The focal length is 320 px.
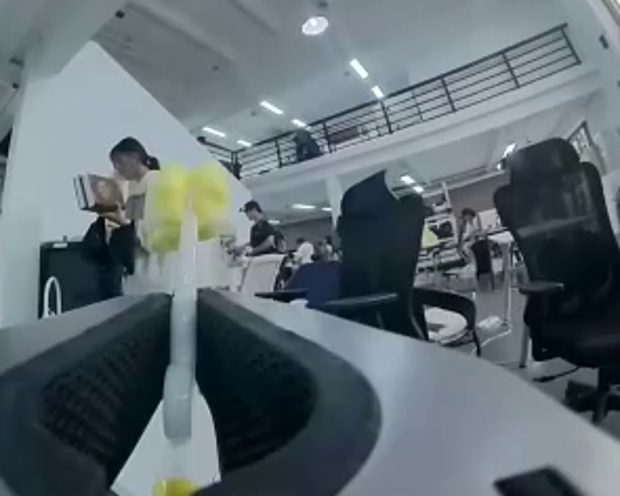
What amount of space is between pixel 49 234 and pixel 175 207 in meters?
2.334

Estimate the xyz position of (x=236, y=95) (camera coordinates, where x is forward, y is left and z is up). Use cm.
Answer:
(722.9, 169.1, 377.1)

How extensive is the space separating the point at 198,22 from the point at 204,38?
0.431m

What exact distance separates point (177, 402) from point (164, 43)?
7.198 m

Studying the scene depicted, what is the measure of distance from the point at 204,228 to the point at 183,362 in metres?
0.077

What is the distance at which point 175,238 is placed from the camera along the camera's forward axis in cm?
16.0

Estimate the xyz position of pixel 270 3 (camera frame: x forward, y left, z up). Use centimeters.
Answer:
(506.0, 46.1, 471.7)

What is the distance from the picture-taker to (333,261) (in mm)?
1977

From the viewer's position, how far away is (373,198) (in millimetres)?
1411

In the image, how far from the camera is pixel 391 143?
223.88 inches

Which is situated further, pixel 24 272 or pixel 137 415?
pixel 24 272

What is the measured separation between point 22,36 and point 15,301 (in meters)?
1.987

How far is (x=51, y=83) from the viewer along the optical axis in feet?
5.168

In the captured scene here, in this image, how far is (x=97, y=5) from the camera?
3.648 ft

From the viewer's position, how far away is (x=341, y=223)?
1615 mm

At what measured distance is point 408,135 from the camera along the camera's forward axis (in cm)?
555.1

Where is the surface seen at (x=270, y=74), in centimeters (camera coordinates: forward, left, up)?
(693.6, 76.1, 411.4)

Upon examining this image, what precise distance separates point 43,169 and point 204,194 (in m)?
2.304

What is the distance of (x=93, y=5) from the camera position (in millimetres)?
1101
